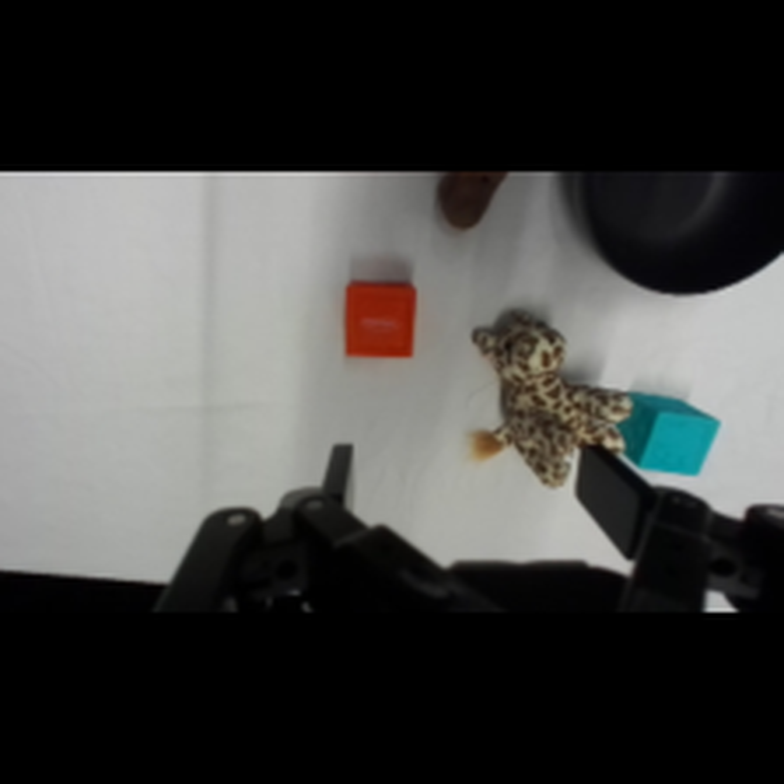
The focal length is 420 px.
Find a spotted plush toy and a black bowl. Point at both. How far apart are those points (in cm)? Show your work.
Spotted plush toy: pixel (547, 418), depth: about 35.0 cm
Black bowl: pixel (670, 232), depth: about 36.2 cm
Difference in the image plane: about 19.3 cm
Depth difference = 36.2 - 35.0 = 1.2 cm
Straight-line distance = sqrt(difference in the image plane^2 + depth difference^2) = sqrt(19.3^2 + 1.2^2) = 19.3 cm
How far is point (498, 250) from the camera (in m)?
0.368
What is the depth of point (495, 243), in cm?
36.6
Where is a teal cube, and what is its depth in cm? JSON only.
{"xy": [663, 435], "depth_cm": 36.6}
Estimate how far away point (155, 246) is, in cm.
36.6
